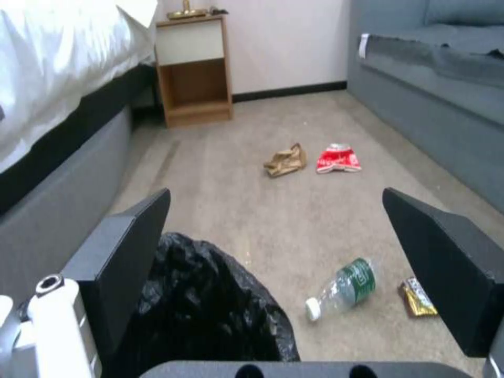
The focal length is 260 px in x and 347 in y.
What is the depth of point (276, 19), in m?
1.679
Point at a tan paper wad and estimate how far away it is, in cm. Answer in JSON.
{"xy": [284, 161], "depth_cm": 100.0}
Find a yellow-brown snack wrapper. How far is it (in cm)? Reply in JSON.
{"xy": [417, 298], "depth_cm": 53.1}
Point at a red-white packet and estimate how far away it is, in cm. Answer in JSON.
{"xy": [339, 158], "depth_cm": 99.8}
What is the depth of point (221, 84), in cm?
172.5
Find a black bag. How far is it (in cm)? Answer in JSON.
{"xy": [210, 309], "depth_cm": 27.1}
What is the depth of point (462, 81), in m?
0.786
